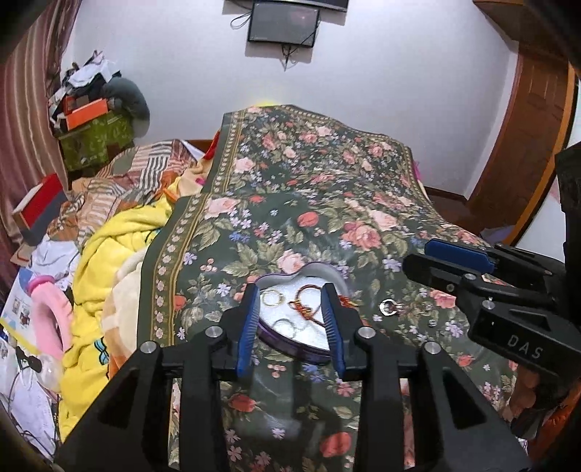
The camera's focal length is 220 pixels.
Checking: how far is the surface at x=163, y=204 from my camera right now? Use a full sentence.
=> The camera sees the surface at x=163, y=204 at a depth of 45.1 cm.
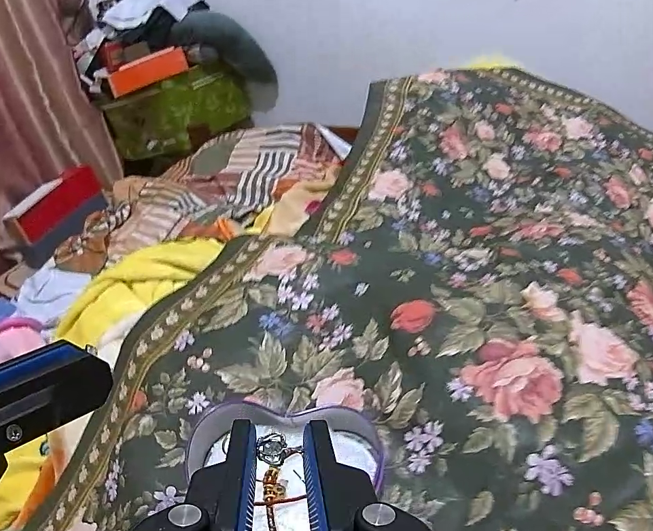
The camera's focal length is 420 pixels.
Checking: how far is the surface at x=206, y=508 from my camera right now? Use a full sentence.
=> The camera sees the surface at x=206, y=508 at a depth of 7.2 cm.
